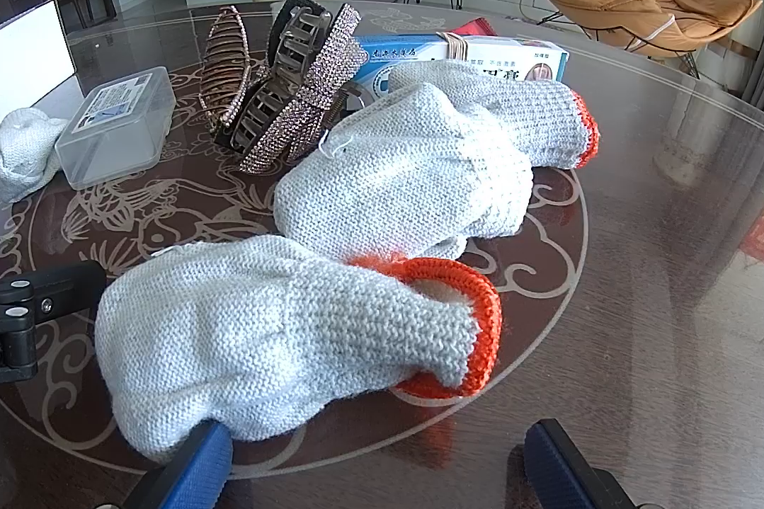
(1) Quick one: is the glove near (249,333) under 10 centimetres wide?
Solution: yes
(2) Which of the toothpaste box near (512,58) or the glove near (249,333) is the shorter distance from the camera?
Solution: It looks like the glove is nearer.
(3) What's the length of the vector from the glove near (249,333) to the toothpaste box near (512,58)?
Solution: About 21.9 centimetres apart.
